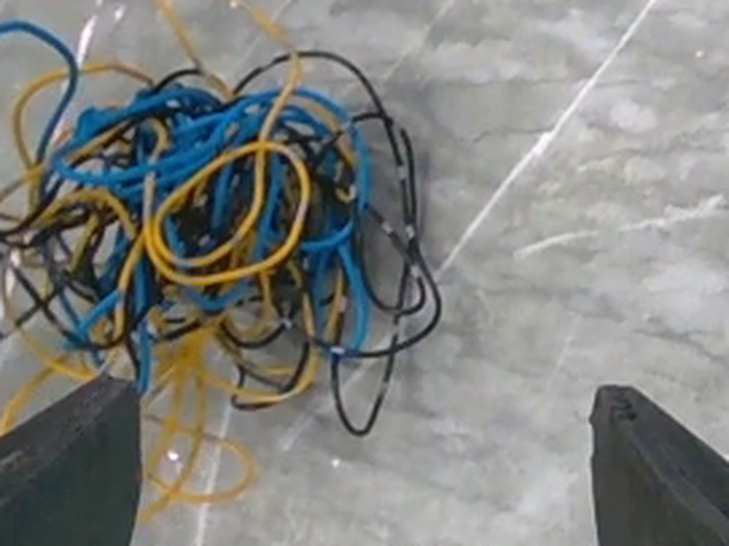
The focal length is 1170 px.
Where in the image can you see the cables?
(200,224)

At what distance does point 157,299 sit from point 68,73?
9.1 centimetres

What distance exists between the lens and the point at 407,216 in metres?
0.27

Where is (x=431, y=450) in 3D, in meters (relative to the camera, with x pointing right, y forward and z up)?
(0.016, 0.268, -0.041)

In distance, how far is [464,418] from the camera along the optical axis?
0.869 ft

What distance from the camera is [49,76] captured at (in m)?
0.33

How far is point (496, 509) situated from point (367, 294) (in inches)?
2.25

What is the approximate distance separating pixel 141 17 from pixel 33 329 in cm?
9.0

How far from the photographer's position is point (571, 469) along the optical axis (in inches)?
9.95

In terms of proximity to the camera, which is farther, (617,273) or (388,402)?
(388,402)

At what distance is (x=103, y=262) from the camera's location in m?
0.28

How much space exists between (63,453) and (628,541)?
58 millimetres

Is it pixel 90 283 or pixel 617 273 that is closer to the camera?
pixel 617 273

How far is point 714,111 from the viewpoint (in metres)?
0.24

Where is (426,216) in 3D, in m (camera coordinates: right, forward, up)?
(0.015, 0.272, 0.013)

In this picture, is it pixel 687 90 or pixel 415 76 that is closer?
pixel 687 90

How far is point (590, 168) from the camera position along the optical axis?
0.26 meters

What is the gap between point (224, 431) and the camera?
293 millimetres
